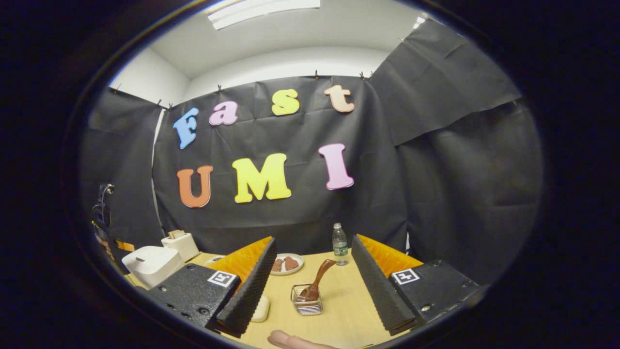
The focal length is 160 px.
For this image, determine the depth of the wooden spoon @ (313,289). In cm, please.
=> 31.7 centimetres.
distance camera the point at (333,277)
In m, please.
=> It's roughly 0.477 metres from the lens.
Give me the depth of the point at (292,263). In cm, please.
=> 62.4 centimetres.
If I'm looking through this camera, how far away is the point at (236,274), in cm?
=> About 7.5 centimetres.
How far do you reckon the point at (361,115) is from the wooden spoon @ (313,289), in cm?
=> About 113.3 centimetres.
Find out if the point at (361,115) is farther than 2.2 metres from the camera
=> No.
